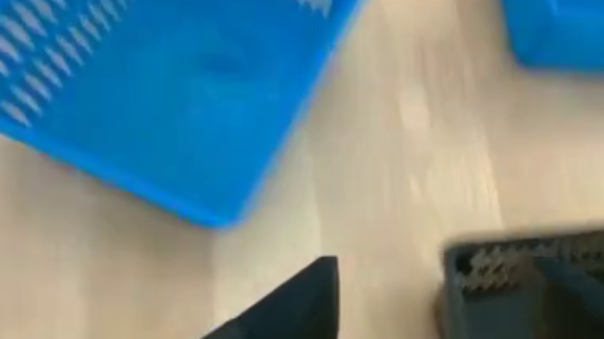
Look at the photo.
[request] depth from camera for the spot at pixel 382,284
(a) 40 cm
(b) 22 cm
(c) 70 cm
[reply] b
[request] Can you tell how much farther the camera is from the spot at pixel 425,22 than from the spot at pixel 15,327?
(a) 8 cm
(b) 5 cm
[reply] a
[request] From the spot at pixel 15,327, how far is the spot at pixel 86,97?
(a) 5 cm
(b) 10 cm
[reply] b
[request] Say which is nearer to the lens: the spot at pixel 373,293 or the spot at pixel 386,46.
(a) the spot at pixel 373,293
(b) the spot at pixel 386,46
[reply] a
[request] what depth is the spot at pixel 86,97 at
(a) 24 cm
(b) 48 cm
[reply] a
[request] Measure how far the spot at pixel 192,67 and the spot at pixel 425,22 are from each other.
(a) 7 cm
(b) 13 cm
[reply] b
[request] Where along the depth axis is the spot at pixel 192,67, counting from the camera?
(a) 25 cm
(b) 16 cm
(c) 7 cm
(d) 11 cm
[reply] a
